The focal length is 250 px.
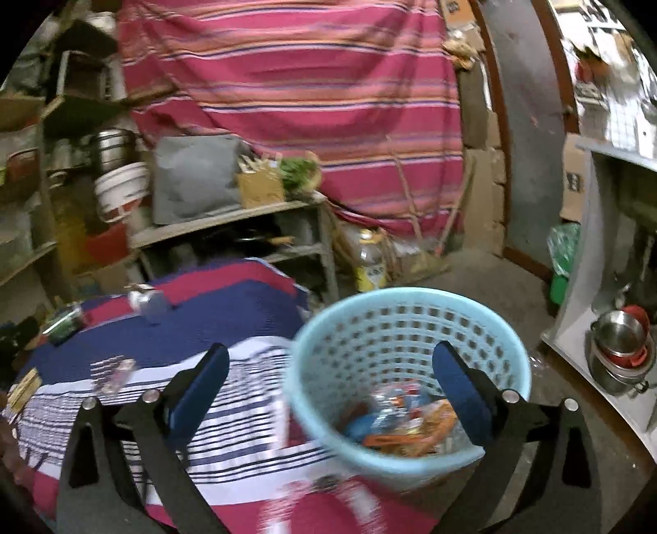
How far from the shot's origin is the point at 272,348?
0.914 feet

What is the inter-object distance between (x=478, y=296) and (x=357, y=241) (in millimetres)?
700

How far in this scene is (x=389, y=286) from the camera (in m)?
1.332

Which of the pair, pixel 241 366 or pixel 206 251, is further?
pixel 206 251

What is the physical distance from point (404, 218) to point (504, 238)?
711 millimetres

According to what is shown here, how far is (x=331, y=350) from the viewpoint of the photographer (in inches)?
12.45

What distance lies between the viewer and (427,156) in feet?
4.308

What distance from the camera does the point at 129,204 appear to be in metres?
0.854

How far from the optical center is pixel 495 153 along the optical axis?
121.9 centimetres

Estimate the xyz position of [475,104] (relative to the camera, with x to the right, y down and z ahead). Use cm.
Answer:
(93.7, -106.5, 116.6)

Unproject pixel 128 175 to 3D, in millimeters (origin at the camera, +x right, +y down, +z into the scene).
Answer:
(-901, -423, 811)

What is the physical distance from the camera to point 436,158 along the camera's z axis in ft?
4.331

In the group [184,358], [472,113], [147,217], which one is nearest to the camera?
[184,358]

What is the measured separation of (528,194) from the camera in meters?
1.091

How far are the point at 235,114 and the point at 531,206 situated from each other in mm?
1683

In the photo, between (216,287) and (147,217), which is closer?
(216,287)

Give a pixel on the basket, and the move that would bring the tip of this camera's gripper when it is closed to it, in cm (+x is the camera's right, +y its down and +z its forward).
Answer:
(407, 329), offset (11.4, 5.2, 22.8)

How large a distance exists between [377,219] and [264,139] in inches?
29.45
